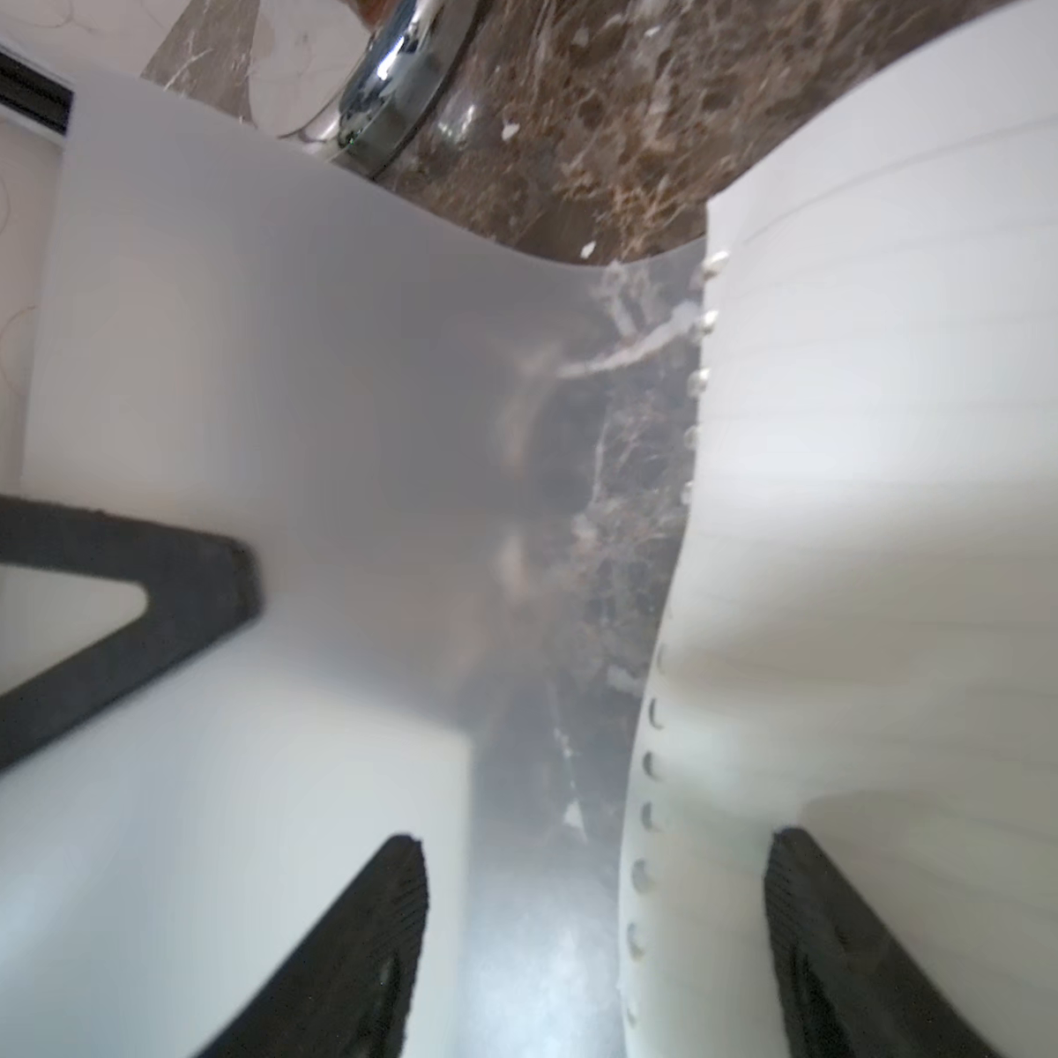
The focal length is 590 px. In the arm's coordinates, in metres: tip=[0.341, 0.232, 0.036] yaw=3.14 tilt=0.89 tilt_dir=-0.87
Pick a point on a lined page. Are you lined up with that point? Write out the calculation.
Lined page: at (1054, 637)
Where the gripper would land if it went straight down: (676, 826)
Gap right in the image ≈ 0.061 m
Gap up in the image ≈ 0.034 m
Image right, in the arm's axes = (cos(yaw), sin(yaw)) = (cos(3.14), sin(3.14)) = (-1.000, 0.002)
Image up, in the arm's axes = (-sin(yaw), cos(yaw)) = (-0.002, -1.000)
Move = gap right × image right + gap up × image up = 0.061 × (-1.000, 0.002) + 0.034 × (-0.002, -1.000) = (-0.061, -0.034) m
Target = tip + move = (0.341, 0.232) + (-0.061, -0.034) = (0.280, 0.198) m
Distance to move = √((-0.061)² + (-0.034)²) = 0.070 m
Lined up (within 0.02 m)? 0.070 ≥ 0.02, so no
